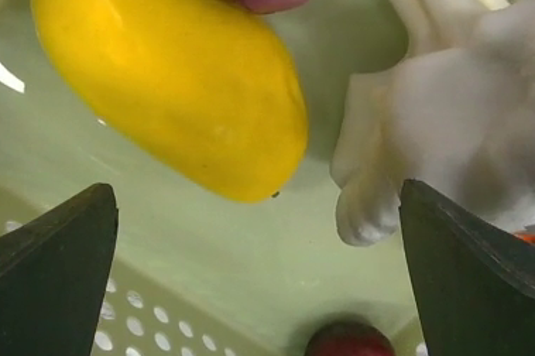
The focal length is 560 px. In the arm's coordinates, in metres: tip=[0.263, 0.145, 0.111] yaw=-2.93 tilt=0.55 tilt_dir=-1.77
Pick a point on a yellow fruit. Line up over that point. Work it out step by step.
Yellow fruit: at (182, 69)
Where the gripper would land: (232, 136)
Error right in the image: about -0.014 m
Error up in the image: about 0.025 m
Image right, in the arm's axes = (cos(yaw), sin(yaw)) = (cos(-2.93), sin(-2.93)) = (-0.978, -0.210)
Image up, in the arm's axes = (-sin(yaw), cos(yaw)) = (0.210, -0.978)
Move = error right * image right + error up * image up = -0.014 * (-0.978, -0.210) + 0.025 * (0.210, -0.978) = (0.019, -0.022) m
New position = tip + move = (0.263, 0.145) + (0.019, -0.022) = (0.282, 0.123) m
Length of the move = sqrt(0.019^2 + (-0.022)^2) = 0.029 m
Already lined up (within 0.02 m)? 0.029 >= 0.02, so no
